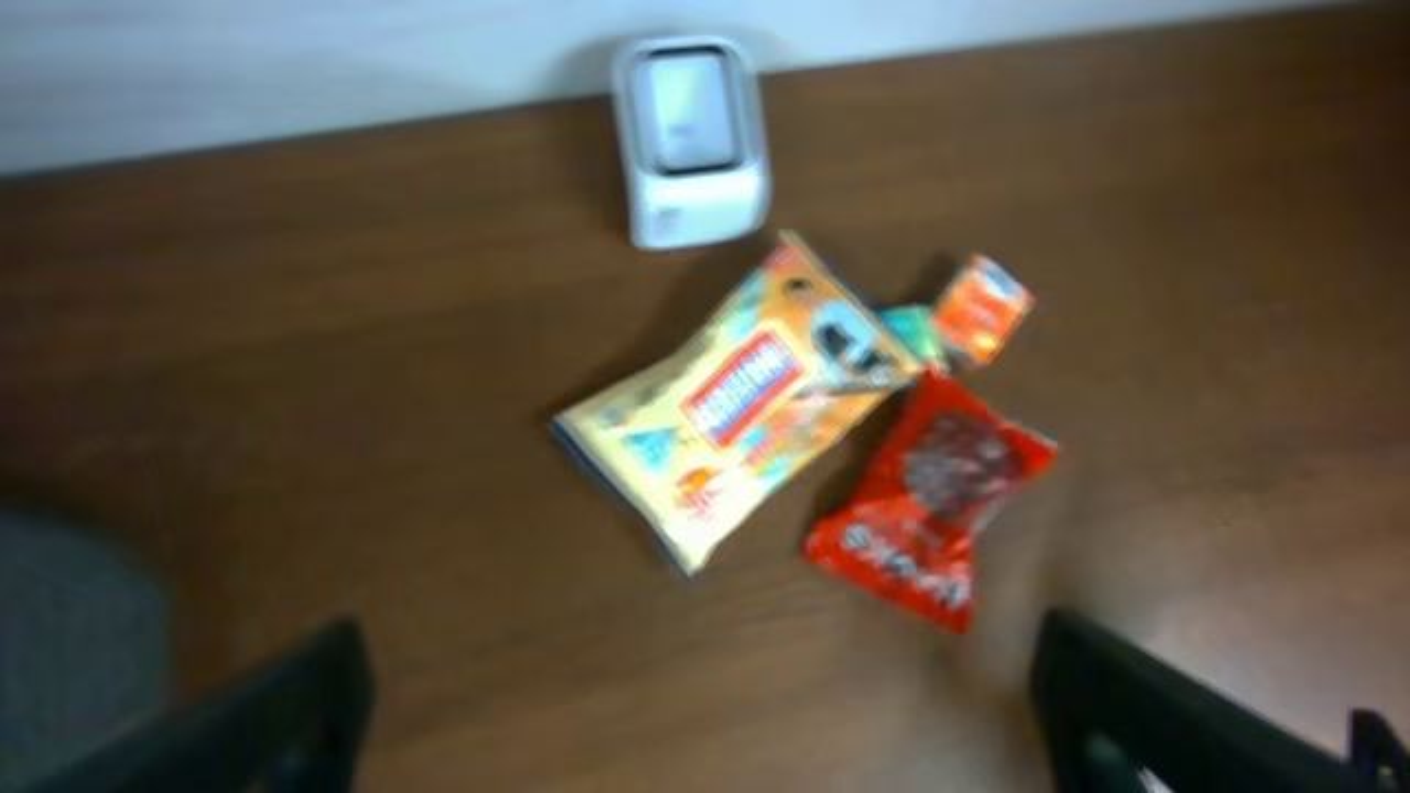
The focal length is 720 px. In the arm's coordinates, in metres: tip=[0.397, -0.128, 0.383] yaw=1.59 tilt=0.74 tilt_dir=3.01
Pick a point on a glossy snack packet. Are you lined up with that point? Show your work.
Glossy snack packet: at (708, 428)
Going straight down, the gripper lands at: (623, 606)
Gap right in the picture ≈ 0.050 m
Gap up in the picture ≈ 0.115 m
Picture right, in the arm's axes = (cos(yaw), sin(yaw)) = (cos(1.59), sin(1.59)) = (-0.019, 1.000)
Picture up, in the arm's axes = (-sin(yaw), cos(yaw)) = (-1.000, -0.019)
Move = gap right × picture right + gap up × picture up = 0.050 × (-0.019, 1.000) + 0.115 × (-1.000, -0.019) = (-0.116, 0.048) m
Goal = tip + move = (0.397, -0.128) + (-0.116, 0.048) = (0.281, -0.080) m
Distance to move = √((-0.116)² + 0.048²) = 0.126 m
Lined up (within 0.02 m)? 0.126 ≥ 0.02, so no
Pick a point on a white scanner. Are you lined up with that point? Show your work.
White scanner: at (692, 142)
Going straight down, the gripper lands at: (623, 606)
Gap right in the picture ≈ 0.033 m
Gap up in the picture ≈ 0.304 m
Picture right, in the arm's axes = (cos(yaw), sin(yaw)) = (cos(1.59), sin(1.59)) = (-0.019, 1.000)
Picture up, in the arm's axes = (-sin(yaw), cos(yaw)) = (-1.000, -0.019)
Move = gap right × picture right + gap up × picture up = 0.033 × (-0.019, 1.000) + 0.304 × (-1.000, -0.019) = (-0.305, 0.027) m
Goal = tip + move = (0.397, -0.128) + (-0.305, 0.027) = (0.092, -0.101) m
Distance to move = √((-0.305)² + 0.027²) = 0.306 m
Lined up (within 0.02 m)? 0.306 ≥ 0.02, so no
